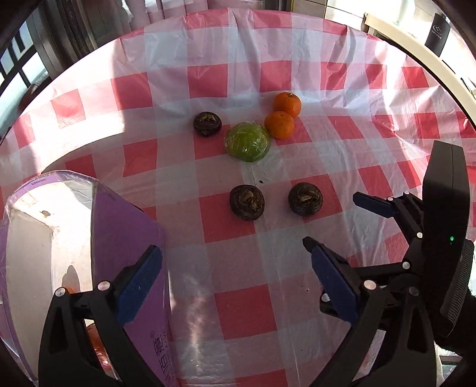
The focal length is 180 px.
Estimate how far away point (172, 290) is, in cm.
17.2
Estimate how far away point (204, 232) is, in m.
0.199
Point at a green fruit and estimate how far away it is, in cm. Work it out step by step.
Pixel: (247, 141)
Edges: (228, 131), (268, 150)
Size in the image = sqrt((268 - 228)^2 + (150 - 131)^2) = 44 px
Physical size ≈ 5.6 cm
Distance = focal length * physical size / size in the image = 180 * 5.6 / 44 = 22.9 cm
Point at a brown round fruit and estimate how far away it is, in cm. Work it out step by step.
Pixel: (247, 199)
Edges: (229, 202), (264, 202)
Size in the image = 264 - 229 = 35 px
Physical size ≈ 3.7 cm
Distance = focal length * physical size / size in the image = 180 * 3.7 / 35 = 19.0 cm
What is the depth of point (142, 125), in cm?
23.5
